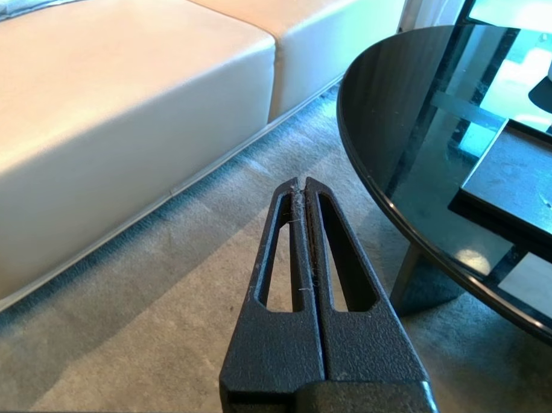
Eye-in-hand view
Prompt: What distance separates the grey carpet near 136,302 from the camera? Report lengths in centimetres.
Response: Roughly 88.4 centimetres.

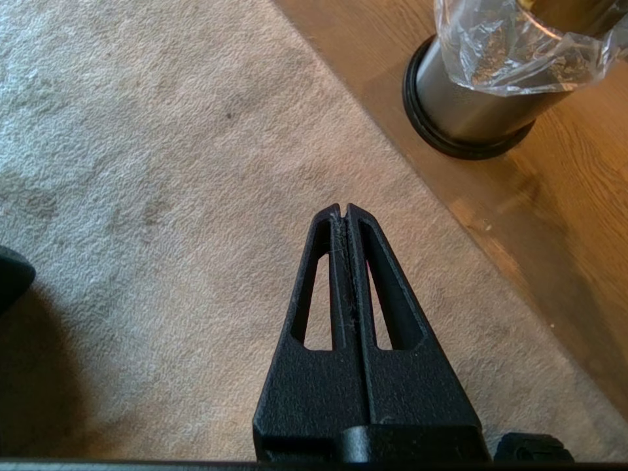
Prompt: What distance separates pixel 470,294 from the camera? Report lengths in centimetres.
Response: Roughly 68.3 centimetres.

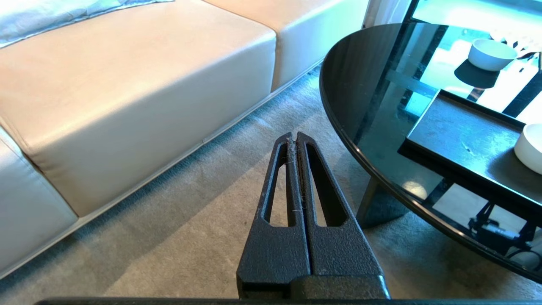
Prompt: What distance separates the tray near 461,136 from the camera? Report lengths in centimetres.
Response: Roughly 56.5 centimetres.

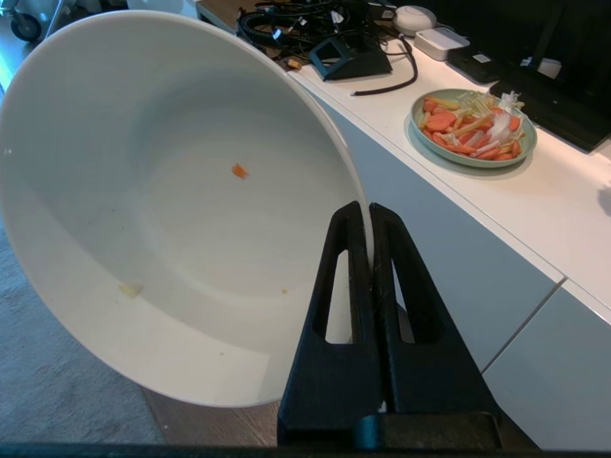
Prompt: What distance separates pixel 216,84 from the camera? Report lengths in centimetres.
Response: Roughly 14.9 centimetres.

